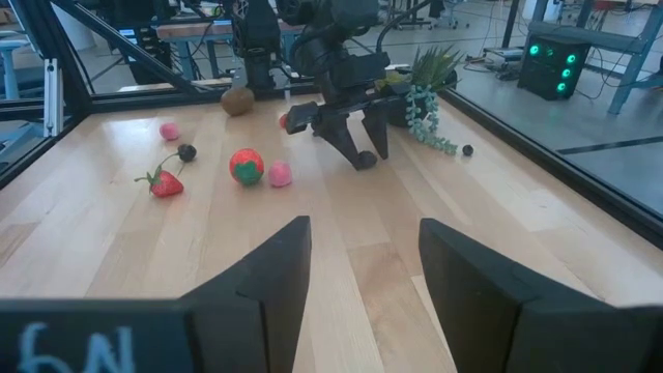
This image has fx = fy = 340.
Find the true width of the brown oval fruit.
2.2 in
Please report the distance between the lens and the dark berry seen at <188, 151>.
18.5 in
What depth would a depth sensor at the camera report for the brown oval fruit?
24.1 in
